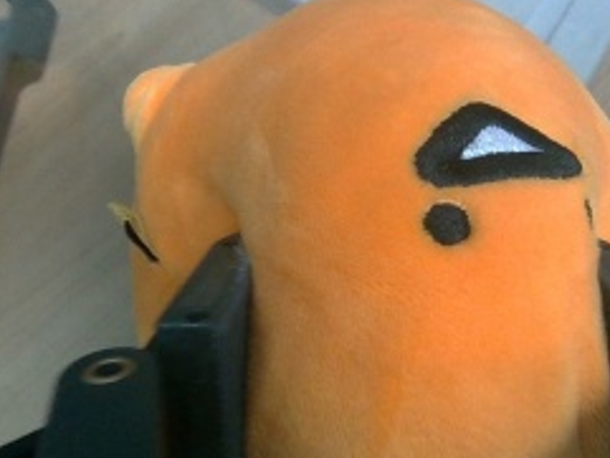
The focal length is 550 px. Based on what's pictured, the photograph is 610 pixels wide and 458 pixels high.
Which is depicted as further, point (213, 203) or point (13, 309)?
point (13, 309)

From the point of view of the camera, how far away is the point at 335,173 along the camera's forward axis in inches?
3.32

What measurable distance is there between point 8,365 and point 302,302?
174 millimetres

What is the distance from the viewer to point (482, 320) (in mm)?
73

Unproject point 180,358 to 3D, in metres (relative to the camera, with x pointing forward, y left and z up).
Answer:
(0.074, 0.016, -0.017)

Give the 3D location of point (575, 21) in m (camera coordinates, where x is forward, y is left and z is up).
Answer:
(0.247, -0.126, 0.096)

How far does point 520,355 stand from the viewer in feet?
0.235

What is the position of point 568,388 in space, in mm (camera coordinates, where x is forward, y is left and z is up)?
(72, -36, -22)

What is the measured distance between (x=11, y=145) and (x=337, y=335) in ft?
0.696

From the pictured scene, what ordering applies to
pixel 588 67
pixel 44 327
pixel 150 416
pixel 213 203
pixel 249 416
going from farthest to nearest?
pixel 588 67, pixel 44 327, pixel 213 203, pixel 249 416, pixel 150 416

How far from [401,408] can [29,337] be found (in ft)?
0.607

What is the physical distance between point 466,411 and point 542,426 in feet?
0.036

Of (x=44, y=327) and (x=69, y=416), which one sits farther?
(x=44, y=327)

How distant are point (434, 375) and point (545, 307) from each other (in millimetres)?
19

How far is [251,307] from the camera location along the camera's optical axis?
0.087m

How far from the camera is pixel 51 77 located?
9.88 inches

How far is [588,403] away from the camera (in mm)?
73

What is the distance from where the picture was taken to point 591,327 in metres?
0.076

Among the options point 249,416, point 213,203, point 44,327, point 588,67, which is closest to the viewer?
point 249,416

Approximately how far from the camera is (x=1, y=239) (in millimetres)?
228

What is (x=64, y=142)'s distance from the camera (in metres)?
0.240

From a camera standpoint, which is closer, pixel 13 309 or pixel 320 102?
pixel 320 102
